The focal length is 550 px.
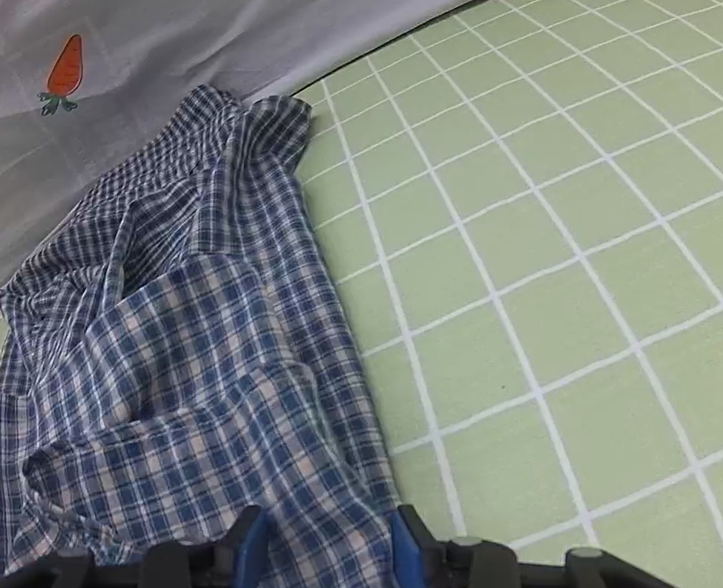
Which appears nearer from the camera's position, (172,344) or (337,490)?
(337,490)

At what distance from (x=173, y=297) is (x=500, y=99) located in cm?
20.2

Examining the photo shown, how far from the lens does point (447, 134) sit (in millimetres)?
292

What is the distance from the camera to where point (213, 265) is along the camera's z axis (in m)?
0.253

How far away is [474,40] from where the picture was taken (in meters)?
0.347

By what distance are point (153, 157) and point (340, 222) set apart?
232 mm

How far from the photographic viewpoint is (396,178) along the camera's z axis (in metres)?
0.288

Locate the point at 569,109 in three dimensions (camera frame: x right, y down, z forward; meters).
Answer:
(0.107, -0.098, 0.260)

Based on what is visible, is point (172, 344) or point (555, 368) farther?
point (172, 344)

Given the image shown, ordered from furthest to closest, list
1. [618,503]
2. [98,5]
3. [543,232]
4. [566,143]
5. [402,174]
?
[98,5]
[402,174]
[566,143]
[543,232]
[618,503]

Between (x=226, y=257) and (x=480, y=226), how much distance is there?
117 millimetres

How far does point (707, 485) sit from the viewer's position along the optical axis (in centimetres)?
13.3

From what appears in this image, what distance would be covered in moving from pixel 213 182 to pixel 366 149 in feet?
0.297

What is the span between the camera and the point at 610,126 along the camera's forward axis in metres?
0.240

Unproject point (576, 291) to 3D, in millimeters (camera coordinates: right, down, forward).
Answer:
(80, -3, 195)

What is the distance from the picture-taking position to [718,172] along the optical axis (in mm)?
196

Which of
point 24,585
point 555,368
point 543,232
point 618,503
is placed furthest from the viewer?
point 543,232

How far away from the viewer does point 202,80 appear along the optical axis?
1.398 feet

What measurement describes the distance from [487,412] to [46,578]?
5.81 inches

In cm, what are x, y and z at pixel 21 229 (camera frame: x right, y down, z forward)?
(-32.5, -7.4, 46.2)

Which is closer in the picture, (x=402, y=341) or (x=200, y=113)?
(x=402, y=341)

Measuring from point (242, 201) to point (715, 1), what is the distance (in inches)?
13.03

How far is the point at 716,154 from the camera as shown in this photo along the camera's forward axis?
0.202m
